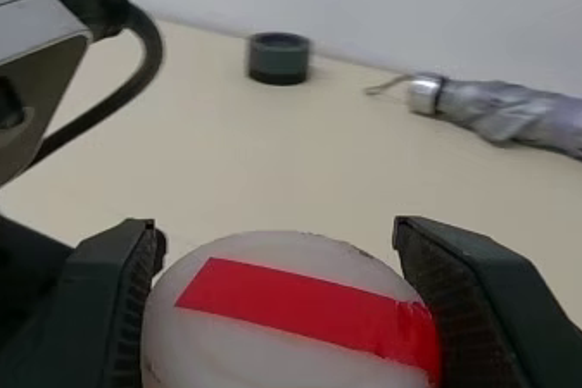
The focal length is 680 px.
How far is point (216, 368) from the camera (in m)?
0.078
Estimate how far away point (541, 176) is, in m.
0.510
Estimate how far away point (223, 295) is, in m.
0.086
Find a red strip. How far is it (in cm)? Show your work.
Location: (308, 306)
Opposite edges: (199, 272), (439, 349)
Apparent span = sqrt((439 - 199)^2 + (349 - 272)^2) = 252 px
True span: about 3.1 cm
Distance from the camera = focal length * true span / apparent span = 680 * 3.1 / 252 = 8.4 cm
